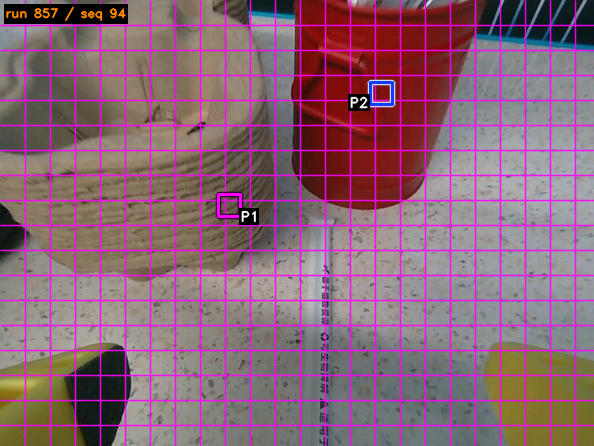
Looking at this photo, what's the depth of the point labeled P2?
16.0 cm.
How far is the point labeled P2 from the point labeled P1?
8.5 cm.
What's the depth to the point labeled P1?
13.1 cm.
